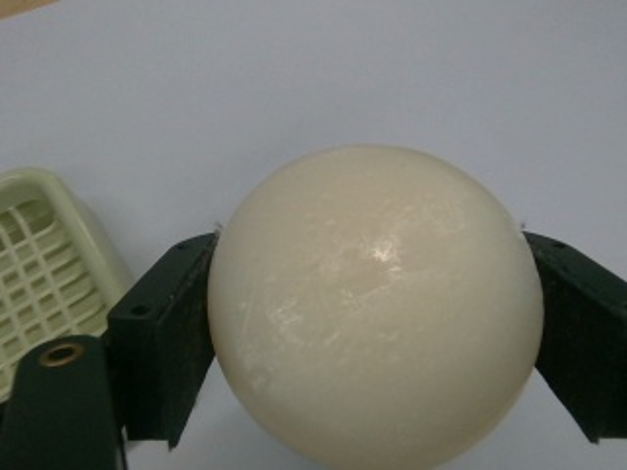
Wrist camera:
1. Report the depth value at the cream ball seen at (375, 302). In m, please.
It's 0.071 m away.
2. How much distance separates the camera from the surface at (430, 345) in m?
The depth is 0.069 m.
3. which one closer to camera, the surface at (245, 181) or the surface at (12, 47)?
the surface at (245, 181)
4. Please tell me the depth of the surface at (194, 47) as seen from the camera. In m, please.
0.276 m from the camera.
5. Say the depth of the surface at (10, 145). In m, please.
The depth is 0.237 m.
